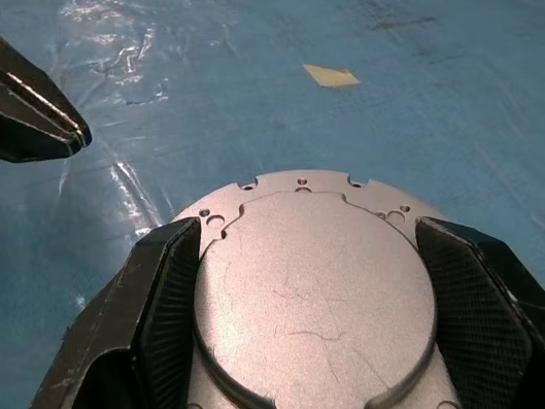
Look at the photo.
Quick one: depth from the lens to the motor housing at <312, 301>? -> 8.6 cm
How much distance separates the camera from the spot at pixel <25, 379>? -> 11.8 cm
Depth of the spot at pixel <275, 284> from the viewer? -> 9.0 cm
